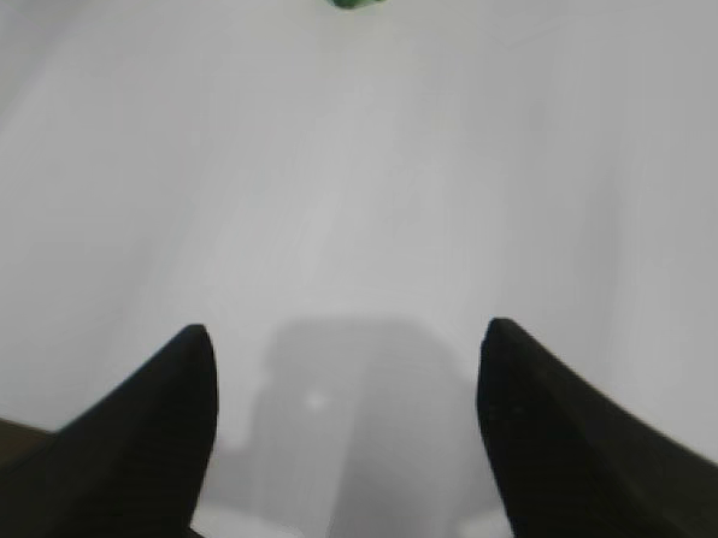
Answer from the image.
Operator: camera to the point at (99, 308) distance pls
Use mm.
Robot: About 266 mm.
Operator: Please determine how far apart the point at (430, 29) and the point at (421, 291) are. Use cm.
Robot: roughly 17.7 cm
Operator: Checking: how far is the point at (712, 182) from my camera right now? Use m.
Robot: I'd say 0.287 m.
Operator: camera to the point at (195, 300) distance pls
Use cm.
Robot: Maybe 26.6 cm.
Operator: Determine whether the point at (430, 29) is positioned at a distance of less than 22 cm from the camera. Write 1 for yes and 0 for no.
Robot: 0
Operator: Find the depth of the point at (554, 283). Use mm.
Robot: 264 mm, roughly.
